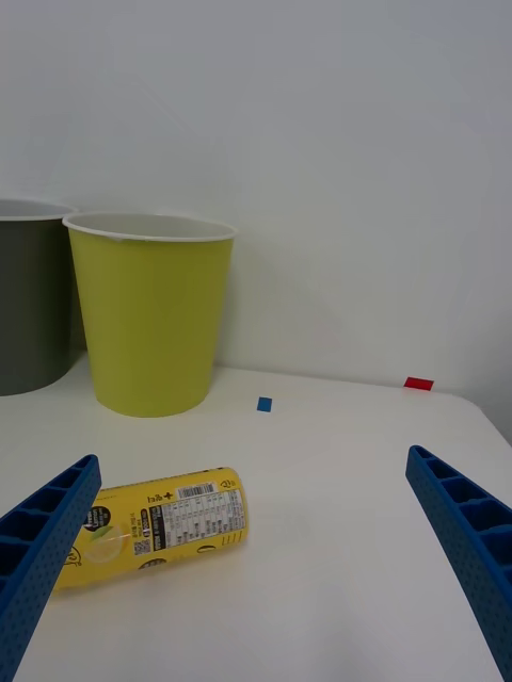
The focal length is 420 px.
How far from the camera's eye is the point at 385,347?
66.9cm

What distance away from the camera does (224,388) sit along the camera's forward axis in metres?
0.62

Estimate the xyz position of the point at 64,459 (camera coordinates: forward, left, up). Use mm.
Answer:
(440, 197, -122)

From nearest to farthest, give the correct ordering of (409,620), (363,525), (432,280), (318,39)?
(409,620) → (363,525) → (318,39) → (432,280)

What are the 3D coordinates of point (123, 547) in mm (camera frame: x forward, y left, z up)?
(298, 92, -145)

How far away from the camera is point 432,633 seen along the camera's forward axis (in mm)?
307

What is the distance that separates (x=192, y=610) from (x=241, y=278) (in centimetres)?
44.7

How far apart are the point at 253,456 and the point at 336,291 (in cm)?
29.2

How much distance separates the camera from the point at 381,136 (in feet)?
1.82

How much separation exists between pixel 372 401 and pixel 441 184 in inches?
12.70

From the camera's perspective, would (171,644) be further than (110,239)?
No

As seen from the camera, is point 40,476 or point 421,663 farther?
point 40,476

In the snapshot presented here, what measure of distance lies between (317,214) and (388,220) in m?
0.10

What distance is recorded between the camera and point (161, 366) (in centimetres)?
50.2

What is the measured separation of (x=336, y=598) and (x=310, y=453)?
0.610 ft

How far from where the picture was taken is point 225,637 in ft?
0.95

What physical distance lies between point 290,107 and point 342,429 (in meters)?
0.43

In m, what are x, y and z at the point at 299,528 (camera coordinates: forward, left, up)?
(0.388, -0.044, -0.171)

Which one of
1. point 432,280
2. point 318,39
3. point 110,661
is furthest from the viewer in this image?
point 432,280

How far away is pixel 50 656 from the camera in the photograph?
0.876 feet

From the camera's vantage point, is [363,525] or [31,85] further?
[31,85]

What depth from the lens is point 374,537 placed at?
15.24 inches

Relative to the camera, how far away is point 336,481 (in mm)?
455
